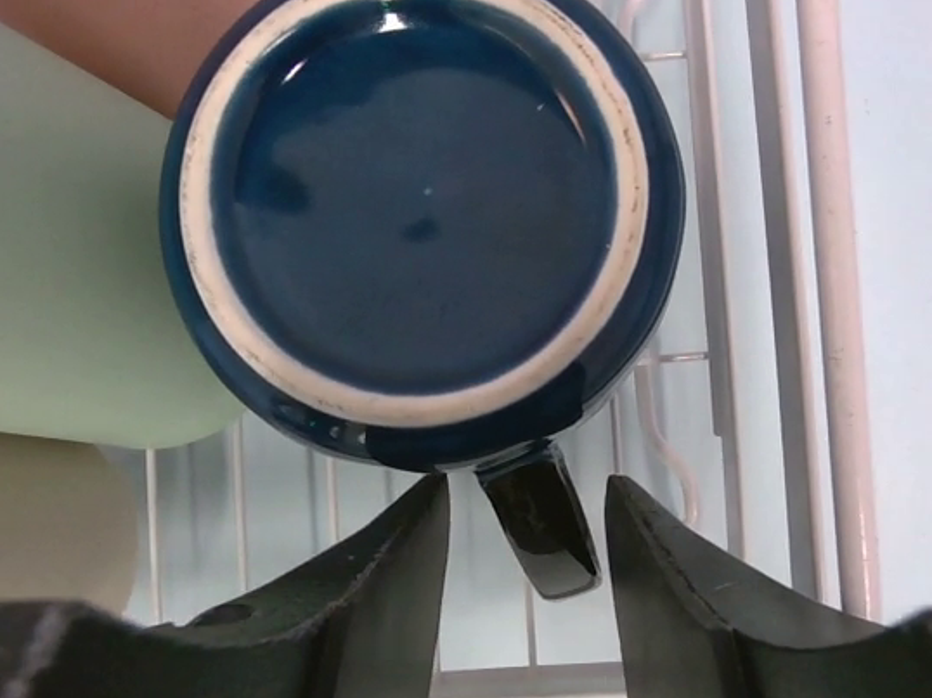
Knock the dark navy mug at [423, 203] into the pale green cup at [58, 290]: which way does the pale green cup at [58, 290] go on camera, left or right?
=> left
If a box is put right beside the pale green cup at [58, 290] on its left-hand side in the picture, is it horizontally closer to the dark navy mug at [423, 203] than the pale green cup at [58, 290] is?
=> no
Which side of the tan cup at [38, 515] do I put my fingers on to slide it closer to the gripper, right or left, in the camera view?
=> left
Which way should the camera turn, left or right, for the tan cup at [38, 515] to leave the frame before whatever is at the centre of the current view does?
=> right
Were the photo printed and hung upside down on a wall, which of the tan cup at [38, 515] or the pale green cup at [58, 290] would be seen nearer the floor?
=> the pale green cup
